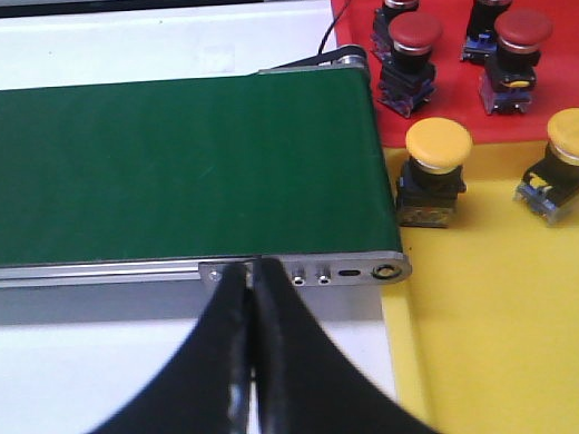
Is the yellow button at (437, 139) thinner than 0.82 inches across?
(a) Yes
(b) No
b
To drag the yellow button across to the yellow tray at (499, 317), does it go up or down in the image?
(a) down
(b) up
a
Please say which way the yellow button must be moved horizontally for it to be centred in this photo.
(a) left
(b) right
a
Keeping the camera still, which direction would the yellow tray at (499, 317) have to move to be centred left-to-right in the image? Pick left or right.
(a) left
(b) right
a
